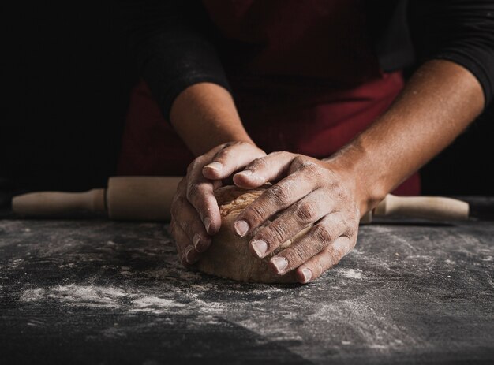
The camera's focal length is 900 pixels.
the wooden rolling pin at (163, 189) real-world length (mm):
452
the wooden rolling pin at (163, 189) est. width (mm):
43
